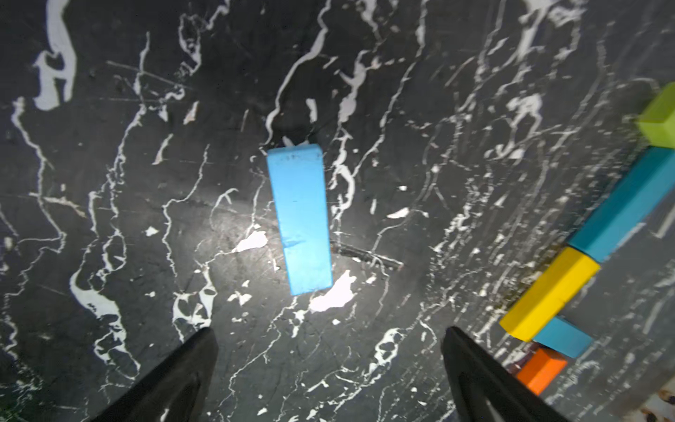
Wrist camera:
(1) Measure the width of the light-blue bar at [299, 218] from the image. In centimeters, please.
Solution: 2.9 centimeters
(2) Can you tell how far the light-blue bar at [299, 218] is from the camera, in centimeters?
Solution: 13.6 centimeters
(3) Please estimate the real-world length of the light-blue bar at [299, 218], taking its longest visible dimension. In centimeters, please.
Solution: 8.9 centimeters
